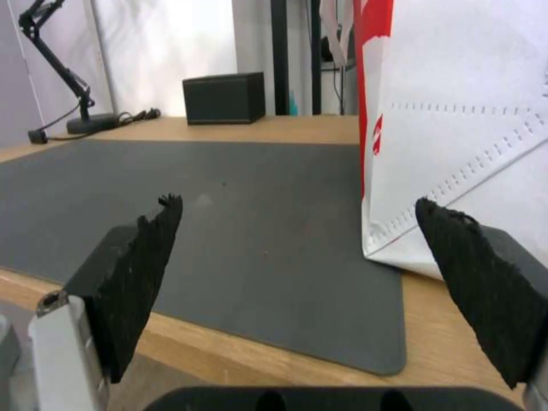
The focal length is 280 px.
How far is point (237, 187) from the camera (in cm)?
42.0
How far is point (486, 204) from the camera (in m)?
0.178
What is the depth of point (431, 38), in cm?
17.8
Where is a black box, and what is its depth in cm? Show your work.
Location: (231, 99)
Edges: (185, 102), (264, 96)
Size in the image = √((264 − 185)² + (102 − 96)²) = 79 px
Real size ≈ 22.9 cm
Distance = focal length × real size ÷ size in the image = 280 × 22.9 ÷ 79 = 81.2 cm
